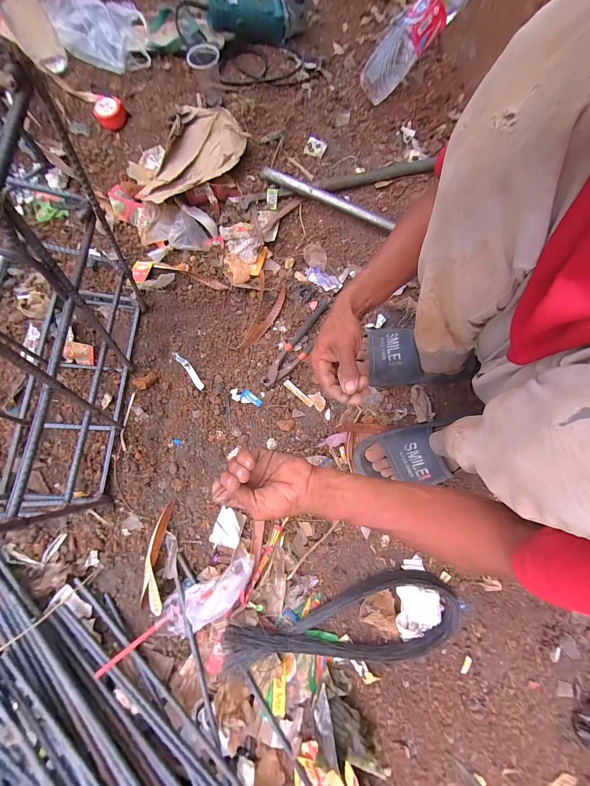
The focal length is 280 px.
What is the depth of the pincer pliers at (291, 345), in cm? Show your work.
Edges: (328, 306), (263, 384)
Physical size across the line of sight ≈ 20.8 cm
Apparent size = √((328 − 263)² + (384 − 306)²) = 102 px
Depth = focal length × physical size ÷ apparent size = 280 × 20.8 ÷ 102 = 57.1 cm
